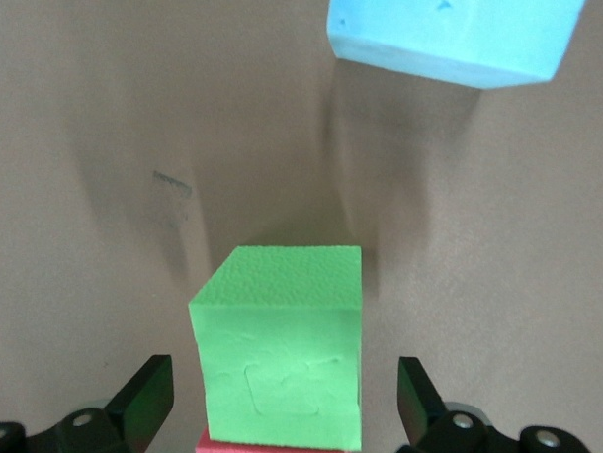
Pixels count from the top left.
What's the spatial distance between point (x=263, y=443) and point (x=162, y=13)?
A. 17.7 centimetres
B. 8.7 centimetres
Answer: A
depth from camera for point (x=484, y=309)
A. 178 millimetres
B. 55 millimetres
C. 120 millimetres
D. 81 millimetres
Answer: A
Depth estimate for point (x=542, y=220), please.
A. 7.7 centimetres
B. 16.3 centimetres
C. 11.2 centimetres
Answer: B
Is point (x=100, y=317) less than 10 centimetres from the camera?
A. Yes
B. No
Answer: B
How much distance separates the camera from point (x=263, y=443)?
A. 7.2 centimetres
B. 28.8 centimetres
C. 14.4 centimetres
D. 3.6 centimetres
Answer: C
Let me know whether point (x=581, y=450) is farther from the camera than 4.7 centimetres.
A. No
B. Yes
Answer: B
